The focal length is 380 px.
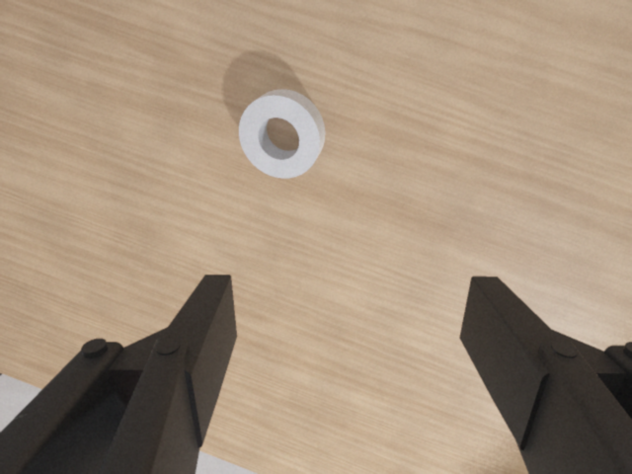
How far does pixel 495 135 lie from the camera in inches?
10.22

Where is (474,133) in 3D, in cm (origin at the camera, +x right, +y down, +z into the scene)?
(11.0, -7.2, 26.2)

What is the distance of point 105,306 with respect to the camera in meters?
0.478

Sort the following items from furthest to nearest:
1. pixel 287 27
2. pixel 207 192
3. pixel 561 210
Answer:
1. pixel 207 192
2. pixel 561 210
3. pixel 287 27

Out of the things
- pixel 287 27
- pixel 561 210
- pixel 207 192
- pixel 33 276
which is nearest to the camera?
pixel 287 27

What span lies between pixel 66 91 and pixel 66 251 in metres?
0.198

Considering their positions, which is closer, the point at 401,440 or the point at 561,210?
the point at 561,210

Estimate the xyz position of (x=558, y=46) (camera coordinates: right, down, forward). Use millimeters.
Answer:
(144, -113, 224)

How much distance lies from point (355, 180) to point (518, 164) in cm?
11.7

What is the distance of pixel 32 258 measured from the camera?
45.8cm

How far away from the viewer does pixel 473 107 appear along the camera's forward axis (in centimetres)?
25.3

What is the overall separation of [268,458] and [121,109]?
0.555 metres

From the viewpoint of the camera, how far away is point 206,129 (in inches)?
12.12

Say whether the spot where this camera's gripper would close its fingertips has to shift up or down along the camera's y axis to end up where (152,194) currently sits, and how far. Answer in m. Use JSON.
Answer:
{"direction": "up", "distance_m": 0.063}

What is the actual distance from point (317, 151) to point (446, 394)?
12.36 inches

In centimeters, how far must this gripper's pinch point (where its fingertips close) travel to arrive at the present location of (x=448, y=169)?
20.1

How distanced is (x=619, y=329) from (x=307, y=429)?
1.283 ft

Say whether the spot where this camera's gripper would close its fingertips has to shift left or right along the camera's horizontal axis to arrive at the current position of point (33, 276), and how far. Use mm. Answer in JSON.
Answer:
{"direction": "left", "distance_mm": 370}

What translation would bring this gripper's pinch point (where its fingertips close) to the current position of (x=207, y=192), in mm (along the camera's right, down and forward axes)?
(-109, -62, 228)

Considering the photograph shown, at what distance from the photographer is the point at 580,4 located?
21.1 cm

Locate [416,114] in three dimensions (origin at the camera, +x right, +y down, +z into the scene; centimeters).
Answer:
(7.0, -8.6, 26.4)

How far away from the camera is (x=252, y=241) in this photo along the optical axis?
362 millimetres

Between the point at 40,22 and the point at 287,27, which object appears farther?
the point at 40,22

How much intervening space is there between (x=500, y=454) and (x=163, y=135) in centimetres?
51.8

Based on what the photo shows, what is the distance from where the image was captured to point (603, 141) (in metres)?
0.246

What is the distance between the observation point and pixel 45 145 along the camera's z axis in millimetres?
356

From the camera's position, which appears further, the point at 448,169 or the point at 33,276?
the point at 33,276
